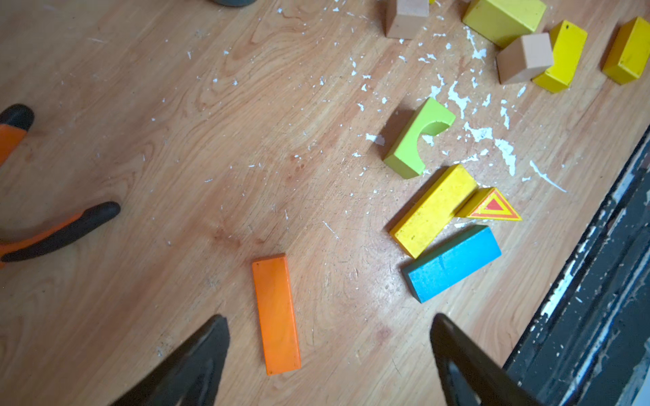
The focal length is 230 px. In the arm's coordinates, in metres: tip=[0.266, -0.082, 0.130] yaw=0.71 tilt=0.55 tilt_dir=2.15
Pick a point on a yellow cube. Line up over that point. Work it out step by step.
Yellow cube: at (567, 34)
Where the gripper would land: (318, 265)
Offset right in the picture ≈ 0.253 m
Offset up in the picture ≈ 0.213 m
Picture right, in the arm's axes = (cos(yaw), sin(yaw)) = (cos(0.71), sin(0.71)) = (0.758, 0.652)
Picture up, in the arm's axes = (-sin(yaw), cos(yaw)) = (-0.652, 0.758)
Move = offset right * picture right + offset up * picture up = 0.253 * (0.758, 0.652) + 0.213 * (-0.652, 0.758) = (0.053, 0.326) m
Target = tip + move = (0.266, -0.082) + (0.053, 0.326) = (0.319, 0.244) m
Length of the move = sqrt(0.053^2 + 0.326^2) = 0.330 m
Lined up already (within 0.02 m)? 0.330 >= 0.02, so no
